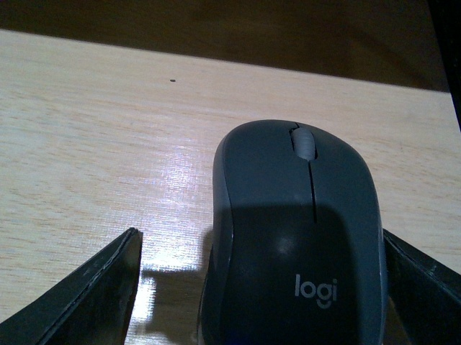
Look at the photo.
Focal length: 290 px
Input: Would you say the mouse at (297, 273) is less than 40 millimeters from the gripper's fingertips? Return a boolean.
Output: true
